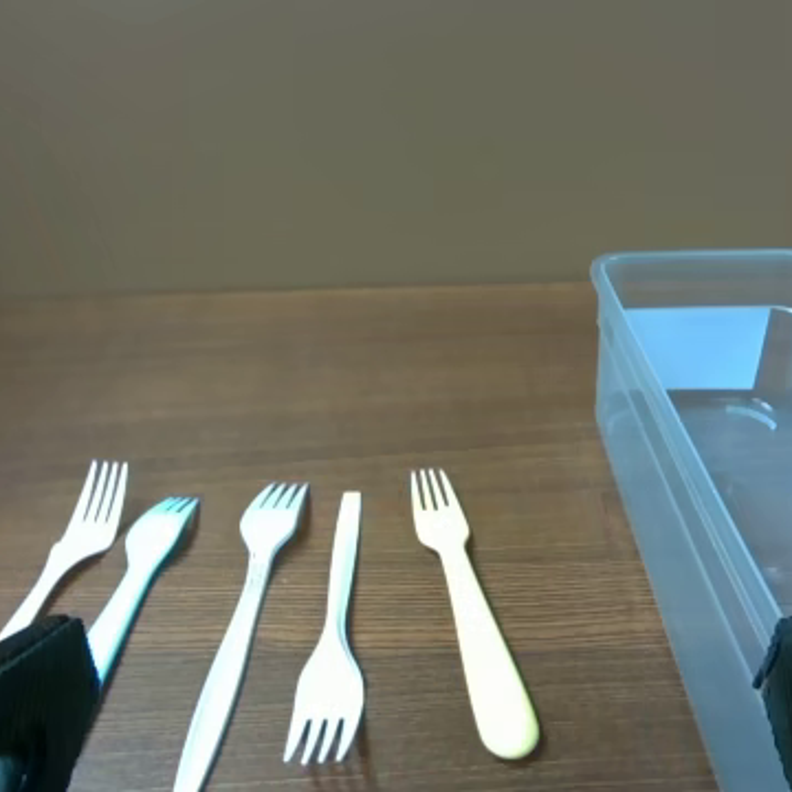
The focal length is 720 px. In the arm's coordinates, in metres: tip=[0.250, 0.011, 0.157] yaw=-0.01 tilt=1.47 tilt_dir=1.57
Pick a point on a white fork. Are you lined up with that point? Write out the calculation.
White fork: at (328, 705)
Where the gripper would land, going straight down: below the picture
Offset right in the picture ≈ -0.046 m
Offset up in the picture ≈ 0.109 m
Picture right, in the arm's axes = (cos(yaw), sin(yaw)) = (cos(-0.01), sin(-0.01)) = (1.000, -0.010)
Picture up, in the arm's axes = (-sin(yaw), cos(yaw)) = (0.010, 1.000)
Move = offset right · picture right + offset up · picture up = -0.046 · (1.000, -0.010) + 0.109 · (0.010, 1.000) = (-0.045, 0.109) m
Goal = tip + move = (0.250, 0.011) + (-0.045, 0.109) = (0.205, 0.120) m
Distance to move = √((-0.045)² + 0.109²) = 0.118 m
Lined up (within 0.02 m)? 0.118 ≥ 0.02, so no
